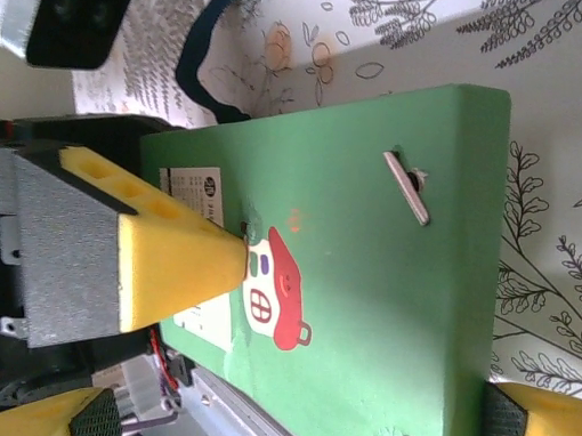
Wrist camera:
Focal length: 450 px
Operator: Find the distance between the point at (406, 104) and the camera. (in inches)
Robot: 3 inches.
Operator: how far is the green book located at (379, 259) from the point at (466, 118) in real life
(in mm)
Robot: 32 millimetres.
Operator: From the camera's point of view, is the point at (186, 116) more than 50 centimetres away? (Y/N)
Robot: N.
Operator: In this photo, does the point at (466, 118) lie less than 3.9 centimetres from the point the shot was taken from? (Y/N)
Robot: N.
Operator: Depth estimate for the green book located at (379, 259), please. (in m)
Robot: 0.09 metres.
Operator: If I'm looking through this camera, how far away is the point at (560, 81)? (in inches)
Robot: 4 inches.
